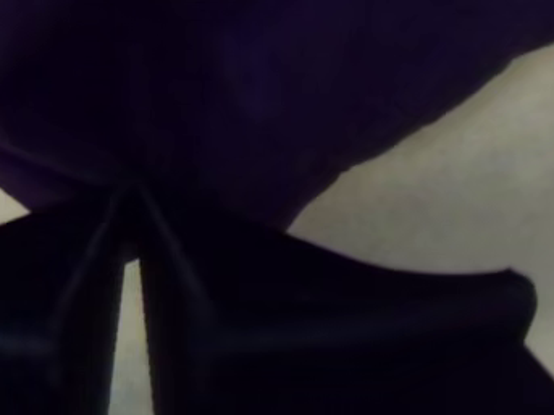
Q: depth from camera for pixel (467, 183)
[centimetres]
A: 13.8
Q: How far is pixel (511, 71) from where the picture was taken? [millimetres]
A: 124
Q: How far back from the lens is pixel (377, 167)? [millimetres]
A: 135
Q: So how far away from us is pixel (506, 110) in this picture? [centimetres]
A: 12.9
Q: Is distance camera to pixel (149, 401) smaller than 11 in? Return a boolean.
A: true
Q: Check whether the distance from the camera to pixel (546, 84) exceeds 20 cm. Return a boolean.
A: false
